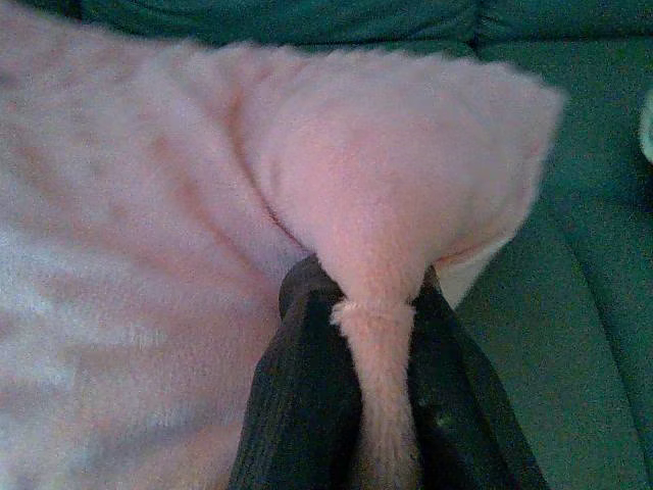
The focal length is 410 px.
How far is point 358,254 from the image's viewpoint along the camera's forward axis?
6.6 cm

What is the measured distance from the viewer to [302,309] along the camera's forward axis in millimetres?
66

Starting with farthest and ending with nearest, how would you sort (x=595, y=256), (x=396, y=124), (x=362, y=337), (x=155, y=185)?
(x=595, y=256)
(x=155, y=185)
(x=396, y=124)
(x=362, y=337)

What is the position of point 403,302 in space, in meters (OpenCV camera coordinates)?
(0.012, 0.010, 0.065)

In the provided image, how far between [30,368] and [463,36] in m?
0.55

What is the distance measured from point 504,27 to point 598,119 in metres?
0.21

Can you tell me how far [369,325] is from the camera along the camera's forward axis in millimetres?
63

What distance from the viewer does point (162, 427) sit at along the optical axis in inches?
2.95

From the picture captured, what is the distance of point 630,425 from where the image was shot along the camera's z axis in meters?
0.19

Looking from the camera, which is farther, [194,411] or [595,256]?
[595,256]

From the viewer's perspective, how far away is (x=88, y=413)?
7.4 cm

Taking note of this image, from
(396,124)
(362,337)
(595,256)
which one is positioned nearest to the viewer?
(362,337)

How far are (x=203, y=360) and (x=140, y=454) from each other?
0.02 m

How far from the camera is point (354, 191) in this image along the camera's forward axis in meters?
0.07

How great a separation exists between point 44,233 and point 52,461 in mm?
51

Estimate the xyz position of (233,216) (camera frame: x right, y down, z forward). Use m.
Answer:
(-0.024, -0.006, 0.106)

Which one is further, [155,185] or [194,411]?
[155,185]

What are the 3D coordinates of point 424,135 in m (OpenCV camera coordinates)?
(0.020, -0.022, 0.086)

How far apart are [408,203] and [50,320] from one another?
0.248 ft

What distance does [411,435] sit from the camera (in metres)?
0.06

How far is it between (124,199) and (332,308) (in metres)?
0.07

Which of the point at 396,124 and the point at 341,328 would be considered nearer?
the point at 341,328

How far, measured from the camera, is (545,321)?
0.22 m
